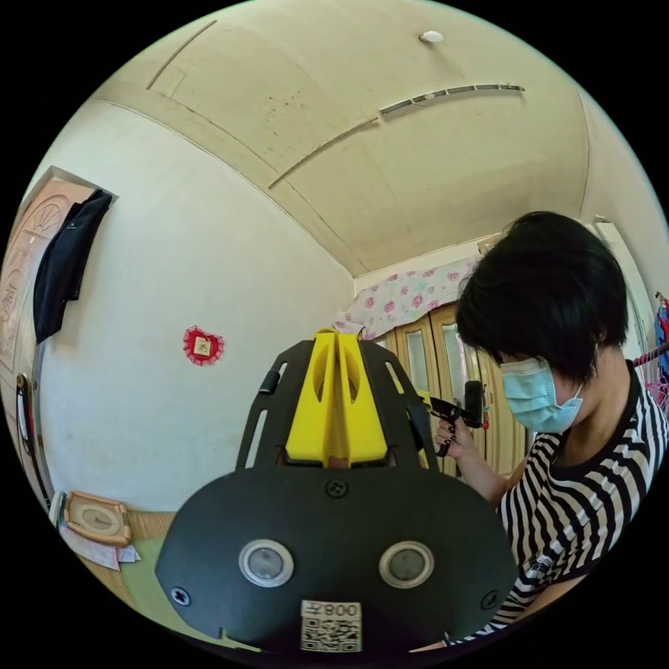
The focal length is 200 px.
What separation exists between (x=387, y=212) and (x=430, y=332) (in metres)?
1.777

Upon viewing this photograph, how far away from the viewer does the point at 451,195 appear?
1.906 m

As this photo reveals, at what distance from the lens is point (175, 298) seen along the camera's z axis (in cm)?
122.2

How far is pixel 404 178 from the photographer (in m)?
1.815

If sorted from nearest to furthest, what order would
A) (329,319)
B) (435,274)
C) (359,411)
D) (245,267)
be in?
(359,411), (245,267), (435,274), (329,319)

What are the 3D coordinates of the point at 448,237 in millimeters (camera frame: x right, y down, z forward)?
(1815, -1673, 2634)

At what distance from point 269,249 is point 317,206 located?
98.2 centimetres

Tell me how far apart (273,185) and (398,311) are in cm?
240.8

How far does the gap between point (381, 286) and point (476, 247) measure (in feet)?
5.782

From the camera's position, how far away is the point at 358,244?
10.090 ft

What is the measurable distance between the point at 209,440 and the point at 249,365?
76.9 cm

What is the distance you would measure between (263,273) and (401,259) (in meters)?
2.507

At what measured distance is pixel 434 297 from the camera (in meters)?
2.299

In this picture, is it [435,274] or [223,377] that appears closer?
[223,377]

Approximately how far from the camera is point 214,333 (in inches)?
58.62

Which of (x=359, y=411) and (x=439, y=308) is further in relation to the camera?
(x=439, y=308)

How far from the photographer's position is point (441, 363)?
90.90 inches

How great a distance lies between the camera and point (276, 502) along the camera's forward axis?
0.142 feet

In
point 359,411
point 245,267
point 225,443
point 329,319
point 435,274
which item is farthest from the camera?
point 329,319

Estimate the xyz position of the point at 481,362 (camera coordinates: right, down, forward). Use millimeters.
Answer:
(1773, 264, 2022)

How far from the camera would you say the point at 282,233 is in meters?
2.377

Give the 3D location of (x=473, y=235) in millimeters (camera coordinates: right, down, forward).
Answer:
(2220, -1716, 2453)
